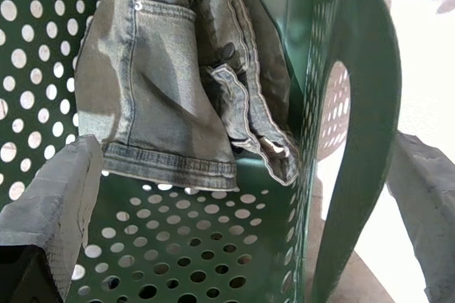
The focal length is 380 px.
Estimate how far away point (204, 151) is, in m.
0.382
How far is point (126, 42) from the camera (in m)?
0.351
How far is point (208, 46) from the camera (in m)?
0.380
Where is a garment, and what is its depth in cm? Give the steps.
Location: (169, 39)
Edge pixels: (76, 68), (259, 68)
Span in pixels = 259 - 76 = 183 px
Real span ~ 18.1 cm
Depth = focal length * real span / span in pixels = 380 * 18.1 / 183 = 37.6 cm
